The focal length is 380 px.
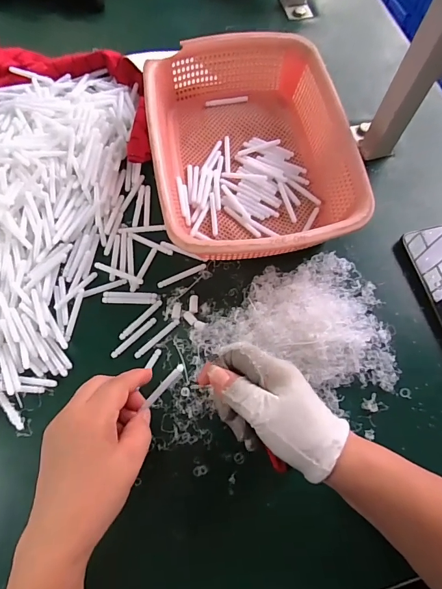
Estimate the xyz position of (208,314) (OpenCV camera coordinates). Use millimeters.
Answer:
(-13, 22, 410)

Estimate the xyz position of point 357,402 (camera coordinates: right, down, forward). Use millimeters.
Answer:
(138, 108, 378)

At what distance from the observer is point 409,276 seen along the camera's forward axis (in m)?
0.43

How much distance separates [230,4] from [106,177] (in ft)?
1.31

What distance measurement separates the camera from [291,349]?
384 mm

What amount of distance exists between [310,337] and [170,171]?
0.27 metres

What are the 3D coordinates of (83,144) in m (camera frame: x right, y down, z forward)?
(-0.170, -0.185, 0.465)

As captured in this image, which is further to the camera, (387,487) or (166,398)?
(166,398)

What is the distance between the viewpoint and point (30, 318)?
1.295ft

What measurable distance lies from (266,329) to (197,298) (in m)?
0.09

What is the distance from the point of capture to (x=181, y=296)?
41.8 cm

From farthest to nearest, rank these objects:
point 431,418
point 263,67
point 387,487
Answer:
point 263,67 > point 431,418 > point 387,487

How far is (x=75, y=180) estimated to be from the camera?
45.0cm

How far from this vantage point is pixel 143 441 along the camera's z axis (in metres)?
0.30

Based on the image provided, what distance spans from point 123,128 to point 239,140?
0.15 meters

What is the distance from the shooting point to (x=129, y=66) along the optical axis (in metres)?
0.51

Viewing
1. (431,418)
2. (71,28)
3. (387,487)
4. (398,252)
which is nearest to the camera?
(387,487)

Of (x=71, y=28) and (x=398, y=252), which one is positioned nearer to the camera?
(x=398, y=252)

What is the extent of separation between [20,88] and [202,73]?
244mm

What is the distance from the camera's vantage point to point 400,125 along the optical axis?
0.44 metres

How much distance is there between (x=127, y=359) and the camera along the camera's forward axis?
0.39 metres

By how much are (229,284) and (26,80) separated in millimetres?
399

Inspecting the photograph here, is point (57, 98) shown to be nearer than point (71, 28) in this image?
Yes
